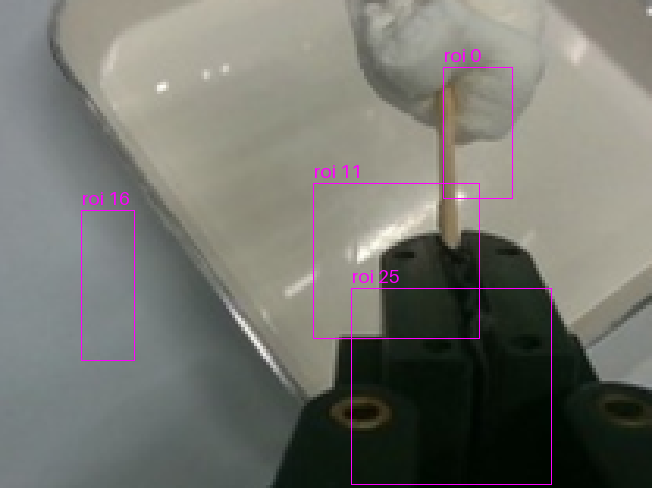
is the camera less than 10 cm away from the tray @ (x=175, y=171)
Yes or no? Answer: No.
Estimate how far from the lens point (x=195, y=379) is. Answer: 15.8 cm.
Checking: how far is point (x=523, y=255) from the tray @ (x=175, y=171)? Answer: 10.7 cm.
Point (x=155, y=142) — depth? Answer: 18.8 cm.
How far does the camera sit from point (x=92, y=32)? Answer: 19.4 cm.
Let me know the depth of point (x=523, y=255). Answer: 10.0 cm.
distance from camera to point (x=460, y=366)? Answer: 7.7 cm.
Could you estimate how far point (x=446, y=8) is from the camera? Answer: 9.1 cm.
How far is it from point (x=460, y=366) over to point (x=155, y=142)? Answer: 13.0 cm.
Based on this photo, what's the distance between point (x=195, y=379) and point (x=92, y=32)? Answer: 9.7 cm.
